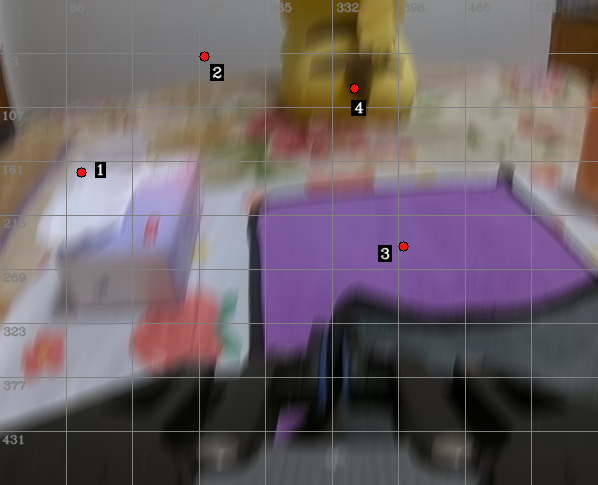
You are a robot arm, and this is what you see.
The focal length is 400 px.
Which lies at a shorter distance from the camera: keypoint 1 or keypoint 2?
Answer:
Keypoint 1 is nearer the lens.
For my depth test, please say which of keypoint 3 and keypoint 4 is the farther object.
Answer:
Keypoint 4 is further.
